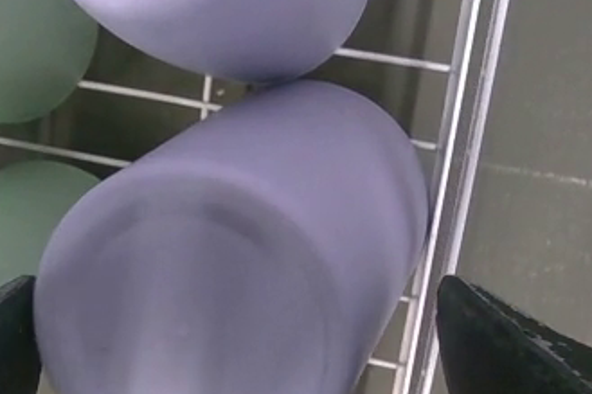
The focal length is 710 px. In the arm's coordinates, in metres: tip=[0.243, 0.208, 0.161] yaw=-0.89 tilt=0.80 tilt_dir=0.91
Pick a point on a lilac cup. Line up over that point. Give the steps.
Lilac cup: pixel (220, 286)
Going straight down, the gripper lands at: (241, 290)
Gap right in the image ≈ 0.004 m
Gap up in the image ≈ 0.008 m
Image right, in the arm's axes = (cos(yaw), sin(yaw)) = (cos(-0.89), sin(-0.89)) = (0.629, -0.777)
Image up, in the arm's axes = (-sin(yaw), cos(yaw)) = (0.777, 0.629)
Move = gap right × image right + gap up × image up = 0.004 × (0.629, -0.777) + 0.008 × (0.777, 0.629) = (0.009, 0.002) m
New position = tip + move = (0.243, 0.208) + (0.009, 0.002) = (0.252, 0.210) m
Distance to move = √(0.009² + 0.002²) = 0.009 m
Lined up before moving (within 0.02 m)? 0.009 < 0.02, so yes
